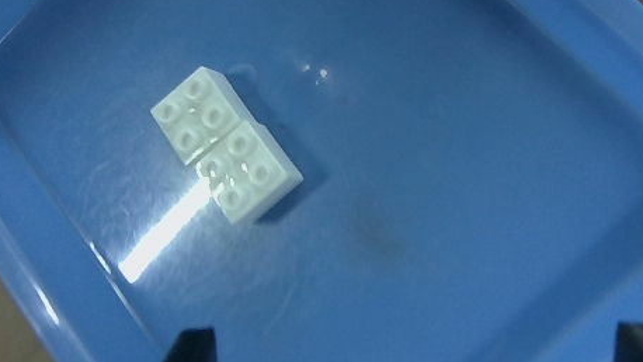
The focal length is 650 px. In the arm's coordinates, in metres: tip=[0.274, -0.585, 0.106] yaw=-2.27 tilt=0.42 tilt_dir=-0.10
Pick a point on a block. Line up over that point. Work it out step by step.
Block: pixel (250, 171)
Going straight down, the gripper lands at: (459, 307)
Offset right in the image ≈ -0.080 m
Offset up in the image ≈ 0.055 m
Image right, in the arm's axes = (cos(yaw), sin(yaw)) = (cos(-2.27), sin(-2.27)) = (-0.644, -0.765)
Image up, in the arm's axes = (-sin(yaw), cos(yaw)) = (0.765, -0.644)
Move = offset right * image right + offset up * image up = -0.080 * (-0.644, -0.765) + 0.055 * (0.765, -0.644) = (0.094, 0.026) m
Target = tip + move = (0.274, -0.585) + (0.094, 0.026) = (0.368, -0.559) m
Distance to move = sqrt(0.094^2 + 0.026^2) = 0.098 m
Lined up before the move (within 0.02 m)? 0.098 >= 0.02, so no
